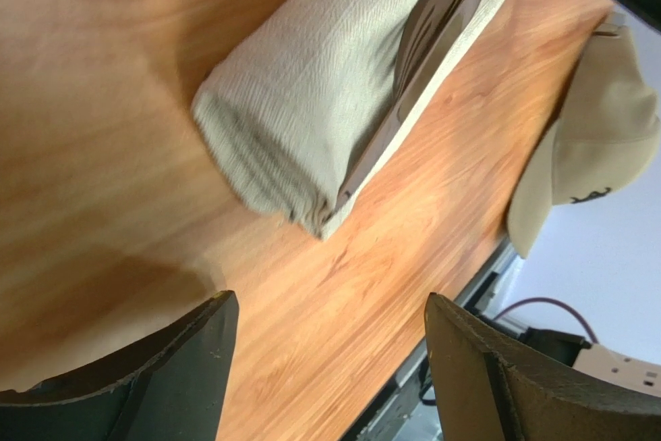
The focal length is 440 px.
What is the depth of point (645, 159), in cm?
46.4
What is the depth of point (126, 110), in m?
0.099
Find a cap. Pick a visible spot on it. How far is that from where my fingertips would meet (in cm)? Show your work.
Where the fingertips would meet: at (331, 303), depth ≈ 14.9 cm
Cap: at (595, 131), depth ≈ 45.1 cm
Forward = object depth - fingertip depth = 45.1 - 14.9 = 30.2 cm
Right of the fingertips ≈ 27.3 cm
Down from the fingertips ≈ -13.9 cm
Total distance = sqrt(forward^2 + right^2 + down^2) = sqrt(30.2^2 + 27.3^2 + (-13.9)^2) = 43.0 cm
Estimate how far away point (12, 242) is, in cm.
9.2
